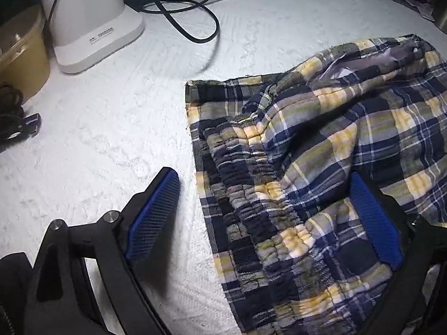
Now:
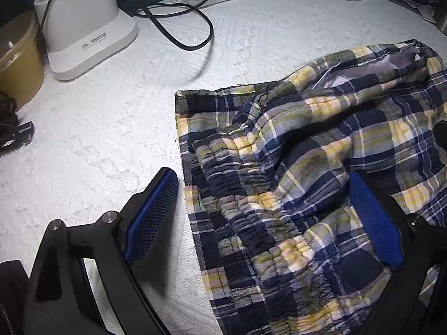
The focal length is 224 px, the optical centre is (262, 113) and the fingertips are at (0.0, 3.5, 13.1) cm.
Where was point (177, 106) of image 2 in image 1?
[188, 96]
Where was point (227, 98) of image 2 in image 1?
[235, 88]
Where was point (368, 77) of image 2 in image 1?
[371, 69]
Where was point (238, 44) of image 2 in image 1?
[243, 38]
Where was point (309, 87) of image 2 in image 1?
[316, 78]
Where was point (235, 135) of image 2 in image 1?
[245, 124]
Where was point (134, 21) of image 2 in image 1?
[140, 16]
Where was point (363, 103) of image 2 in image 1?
[367, 93]
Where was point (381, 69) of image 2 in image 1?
[382, 61]
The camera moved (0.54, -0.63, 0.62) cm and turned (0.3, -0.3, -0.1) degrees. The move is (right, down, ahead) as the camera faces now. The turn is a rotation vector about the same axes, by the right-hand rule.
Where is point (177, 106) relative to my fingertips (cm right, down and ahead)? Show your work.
In image 1: (188, 96)
Lens distortion: too large to triangulate
Depth ~ 11.9 cm
Right of the camera ~ -4.8 cm
Down from the camera ~ -0.4 cm
Offset = (right, down, depth) - fingertips = (-4.8, -0.4, 11.9) - (0.0, 3.5, 13.1) = (-4.8, -3.9, -1.2) cm
Between the fingers? no
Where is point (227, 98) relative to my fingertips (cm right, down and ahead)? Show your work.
In image 1: (235, 88)
Lens distortion: small
Corrected for the turn = (235, 88) rotated by (-0.3, 0.3, 0.1) degrees = (236, 89)
Shift in x = 236 - 227 = 9 px, too small to triangulate
Depth ~ 13.2 cm
Right of the camera = (x - centre x) * depth / focal length = (227 - 262) * 13.2 / 224 = -2.1 cm
Down from the camera = (y - centre y) * depth / focal length = (98 - 113) * 13.2 / 224 = -0.9 cm
Offset = (right, down, depth) - fingertips = (-2.1, -0.9, 13.2) - (0.0, 3.5, 13.1) = (-2.1, -4.4, 0.1) cm
Between the fingers? no
